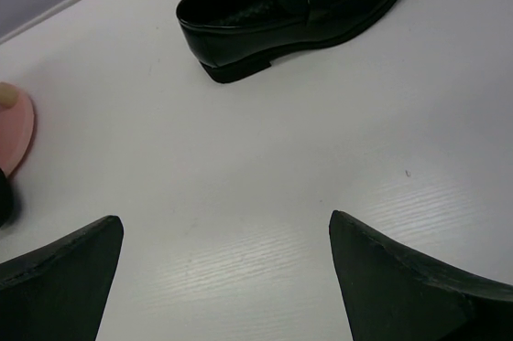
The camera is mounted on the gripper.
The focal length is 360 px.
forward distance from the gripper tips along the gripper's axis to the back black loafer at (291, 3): 0.288 m
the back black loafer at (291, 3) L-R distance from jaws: 0.062 m to the right
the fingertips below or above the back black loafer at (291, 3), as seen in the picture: below
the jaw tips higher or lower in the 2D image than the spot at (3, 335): higher
